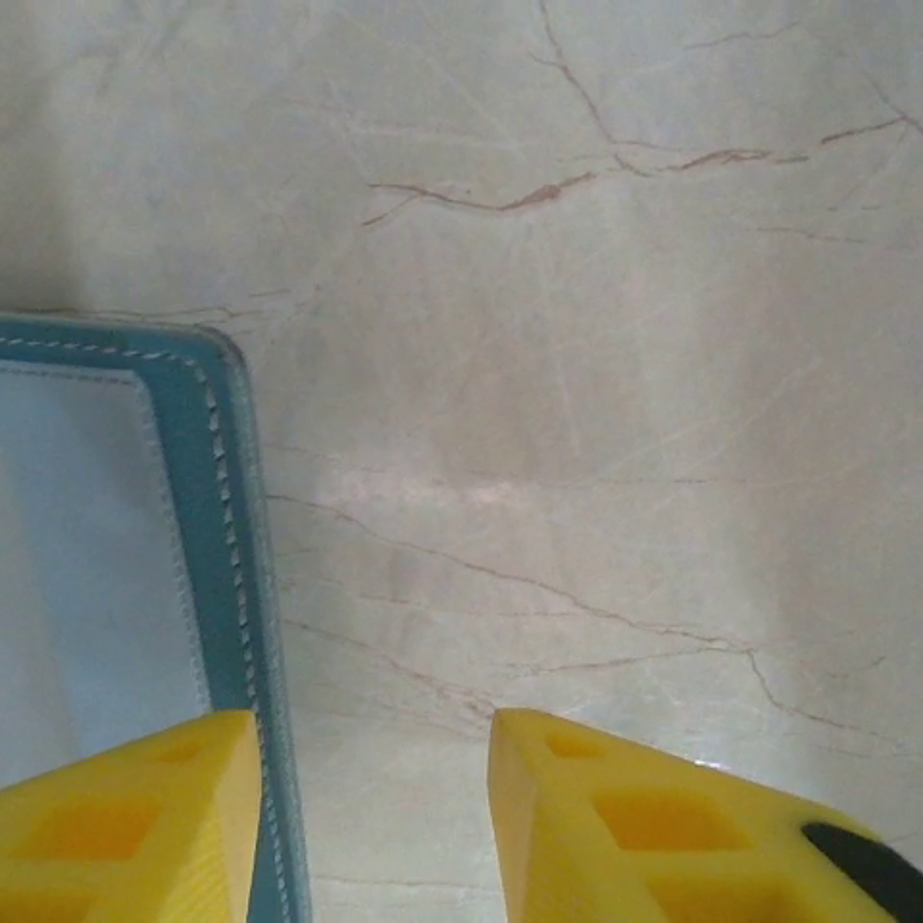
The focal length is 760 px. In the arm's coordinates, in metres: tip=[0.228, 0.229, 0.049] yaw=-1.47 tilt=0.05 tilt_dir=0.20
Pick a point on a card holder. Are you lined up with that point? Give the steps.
Card holder: at (16, 500)
Where the gripper would land: (371, 579)
Gap right in the image ≈ -0.053 m
Gap up in the image ≈ 0.019 m
Image right, in the arm's axes = (cos(yaw), sin(yaw)) = (cos(-1.47), sin(-1.47)) = (0.101, -0.995)
Image up, in the arm's axes = (-sin(yaw), cos(yaw)) = (0.995, 0.101)
Move = gap right · image right + gap up · image up = -0.053 · (0.101, -0.995) + 0.019 · (0.995, 0.101) = (0.014, 0.055) m
New position = tip + move = (0.228, 0.229) + (0.014, 0.055) = (0.242, 0.284) m
Length of the move = √(0.014² + 0.055²) = 0.057 m
Lined up (within 0.02 m)? 0.057 ≥ 0.02, so no
